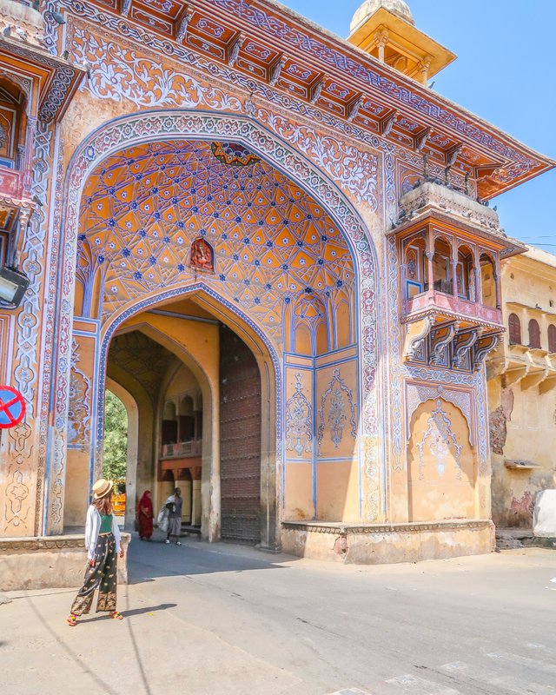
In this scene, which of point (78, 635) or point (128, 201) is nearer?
point (78, 635)

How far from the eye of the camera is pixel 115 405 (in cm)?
2625

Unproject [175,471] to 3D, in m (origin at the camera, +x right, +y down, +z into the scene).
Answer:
(-2.44, 2.93, 15.09)

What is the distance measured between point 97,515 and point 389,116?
8824mm

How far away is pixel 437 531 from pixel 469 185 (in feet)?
22.4

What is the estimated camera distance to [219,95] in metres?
9.61

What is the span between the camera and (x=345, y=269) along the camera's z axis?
1145 cm

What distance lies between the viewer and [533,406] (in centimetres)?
1503

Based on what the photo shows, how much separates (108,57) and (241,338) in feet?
17.6

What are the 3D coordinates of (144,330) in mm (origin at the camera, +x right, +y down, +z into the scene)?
(-2707, -344, 12945)

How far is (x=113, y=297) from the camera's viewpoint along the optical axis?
34.0 ft

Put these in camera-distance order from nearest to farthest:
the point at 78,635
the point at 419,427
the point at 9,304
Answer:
1. the point at 78,635
2. the point at 9,304
3. the point at 419,427

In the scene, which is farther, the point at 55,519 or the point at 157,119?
the point at 157,119

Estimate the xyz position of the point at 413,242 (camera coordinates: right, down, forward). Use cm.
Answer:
(243, -189, 1148)

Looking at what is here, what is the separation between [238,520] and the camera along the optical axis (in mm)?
12312

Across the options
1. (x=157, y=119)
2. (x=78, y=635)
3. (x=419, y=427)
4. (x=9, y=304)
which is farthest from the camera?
(x=419, y=427)

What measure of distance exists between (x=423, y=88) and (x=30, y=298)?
7.56 m

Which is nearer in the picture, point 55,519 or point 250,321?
point 55,519

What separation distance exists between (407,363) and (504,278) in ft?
17.2

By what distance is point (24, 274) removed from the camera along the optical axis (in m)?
7.25

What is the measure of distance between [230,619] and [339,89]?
8586 millimetres

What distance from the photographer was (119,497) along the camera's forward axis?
975 inches

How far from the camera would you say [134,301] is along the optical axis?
414 inches
